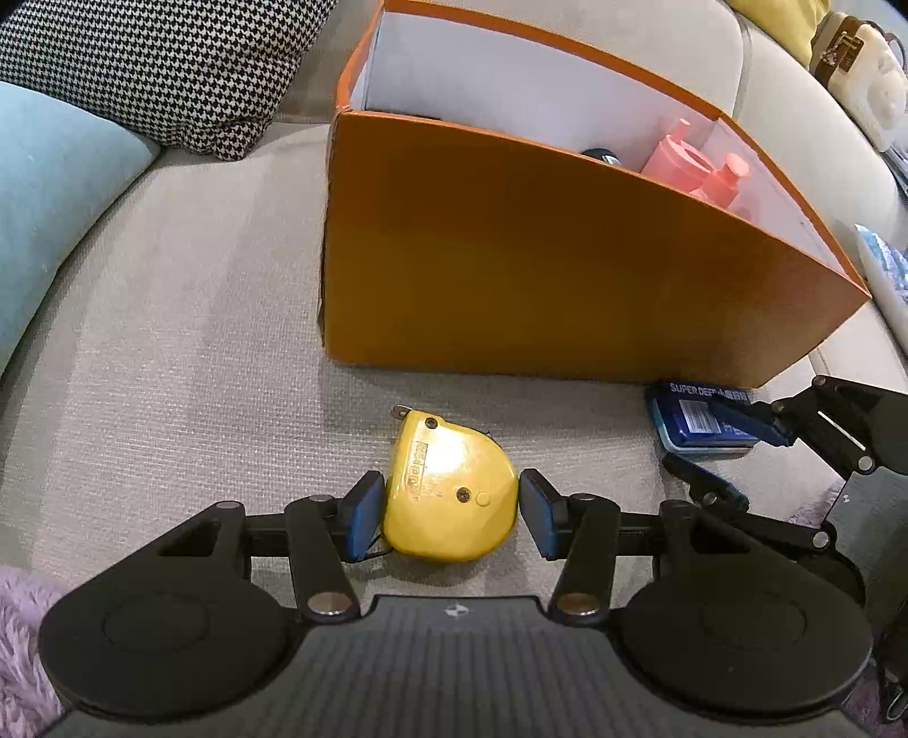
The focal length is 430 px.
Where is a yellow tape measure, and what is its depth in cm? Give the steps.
Pixel: (449, 494)
Edges: (443, 561), (460, 425)
Span in the image = √((460 − 443)² + (561 − 425)²) = 137 px
Physical span ≈ 4.8 cm
Depth = focal length × physical span ÷ span in the image = 430 × 4.8 ÷ 137 = 15.1 cm
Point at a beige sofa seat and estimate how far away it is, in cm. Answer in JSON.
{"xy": [171, 341], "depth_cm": 17.0}
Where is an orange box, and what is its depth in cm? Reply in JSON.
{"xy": [539, 256], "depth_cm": 13.6}
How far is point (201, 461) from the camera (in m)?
0.150
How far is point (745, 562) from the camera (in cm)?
6.0
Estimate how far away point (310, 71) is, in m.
0.290
